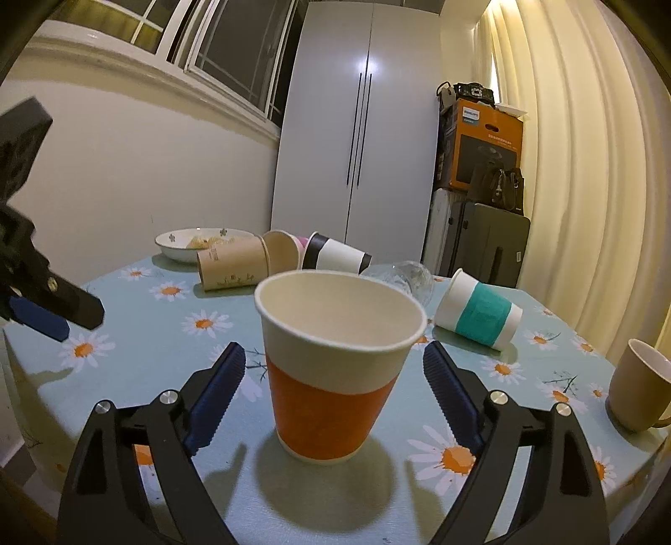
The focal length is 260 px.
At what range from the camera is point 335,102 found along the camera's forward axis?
4.497ft

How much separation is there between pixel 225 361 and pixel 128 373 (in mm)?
129

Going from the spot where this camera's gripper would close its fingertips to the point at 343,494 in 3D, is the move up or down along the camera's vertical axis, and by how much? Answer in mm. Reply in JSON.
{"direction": "down", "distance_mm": 72}

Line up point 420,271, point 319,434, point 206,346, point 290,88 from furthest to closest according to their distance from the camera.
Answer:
1. point 290,88
2. point 420,271
3. point 206,346
4. point 319,434

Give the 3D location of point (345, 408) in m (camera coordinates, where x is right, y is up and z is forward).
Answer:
(0.005, -0.050, 0.090)

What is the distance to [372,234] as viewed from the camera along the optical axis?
1594mm

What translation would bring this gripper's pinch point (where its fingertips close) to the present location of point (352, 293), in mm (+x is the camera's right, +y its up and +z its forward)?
(9, 29, 4)

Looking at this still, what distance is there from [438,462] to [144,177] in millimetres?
883

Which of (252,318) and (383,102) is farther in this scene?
(383,102)

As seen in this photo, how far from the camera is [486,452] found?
0.05 metres

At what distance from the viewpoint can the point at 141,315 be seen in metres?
0.22

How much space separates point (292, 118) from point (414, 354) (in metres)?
1.68

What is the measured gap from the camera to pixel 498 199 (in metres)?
0.97

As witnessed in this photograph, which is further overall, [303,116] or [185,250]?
[303,116]

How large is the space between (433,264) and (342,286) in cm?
144.0

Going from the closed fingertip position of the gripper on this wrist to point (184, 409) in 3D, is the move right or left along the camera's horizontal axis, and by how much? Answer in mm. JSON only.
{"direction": "left", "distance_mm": 48}

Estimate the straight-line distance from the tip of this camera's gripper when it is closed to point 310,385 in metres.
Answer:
0.04

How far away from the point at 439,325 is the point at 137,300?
363mm

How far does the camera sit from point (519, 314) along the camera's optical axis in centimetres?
21.9

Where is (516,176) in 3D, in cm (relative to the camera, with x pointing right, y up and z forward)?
(90.9, 50.4, 95.4)

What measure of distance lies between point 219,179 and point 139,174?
472 mm

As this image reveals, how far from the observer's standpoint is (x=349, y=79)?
1.30 meters

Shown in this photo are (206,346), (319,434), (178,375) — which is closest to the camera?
(319,434)

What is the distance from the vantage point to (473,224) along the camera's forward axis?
1027 mm

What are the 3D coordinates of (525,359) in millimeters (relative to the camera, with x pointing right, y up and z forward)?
(221, -92, 223)

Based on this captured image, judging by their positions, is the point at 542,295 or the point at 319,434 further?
the point at 542,295

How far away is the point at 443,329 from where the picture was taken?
0.930ft
